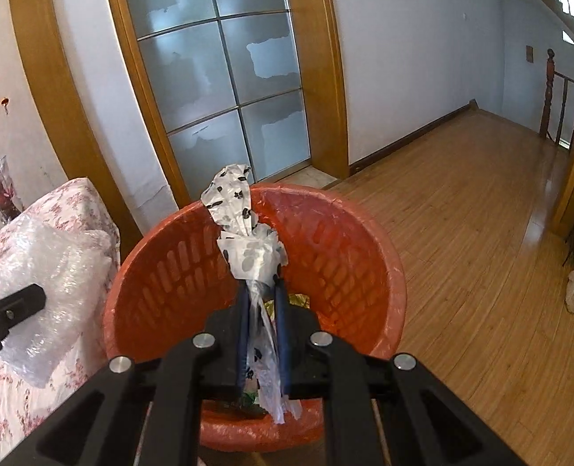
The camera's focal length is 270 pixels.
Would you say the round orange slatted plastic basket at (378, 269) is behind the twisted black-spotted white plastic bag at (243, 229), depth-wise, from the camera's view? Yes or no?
Yes.
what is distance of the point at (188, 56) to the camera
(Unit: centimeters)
Looks like 104.7 centimeters.
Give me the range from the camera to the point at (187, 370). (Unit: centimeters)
Estimated at 6.1 centimeters.
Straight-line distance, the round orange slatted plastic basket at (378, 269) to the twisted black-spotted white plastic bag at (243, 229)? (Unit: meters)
About 0.151 meters, straight-line.
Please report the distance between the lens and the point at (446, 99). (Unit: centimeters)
Roughly 215.3 centimeters.
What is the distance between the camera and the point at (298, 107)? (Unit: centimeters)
It's about 158.6 centimeters away.
